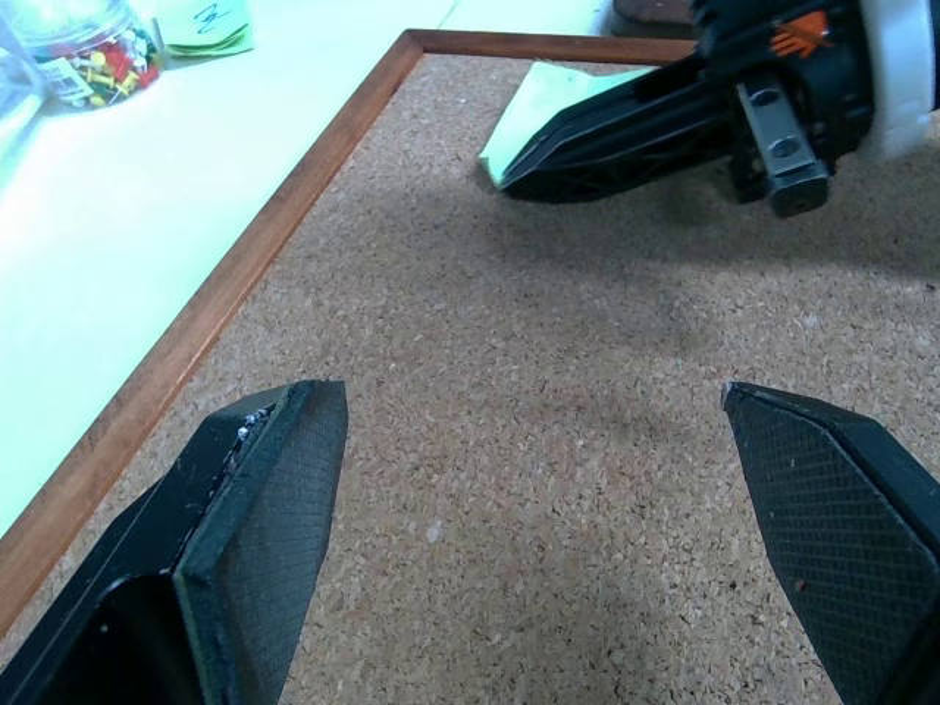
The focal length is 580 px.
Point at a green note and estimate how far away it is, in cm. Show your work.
Pixel: (197, 28)
Edge pixels: (160, 28), (250, 28)
Apparent span = 250 − 160 = 90 px
Actual span ≈ 5.5 cm
Distance = focal length × actual span / apparent span = 580 × 5.5 / 90 = 35.4 cm
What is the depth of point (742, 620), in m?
0.120
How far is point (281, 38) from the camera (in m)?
0.327
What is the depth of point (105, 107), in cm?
31.1
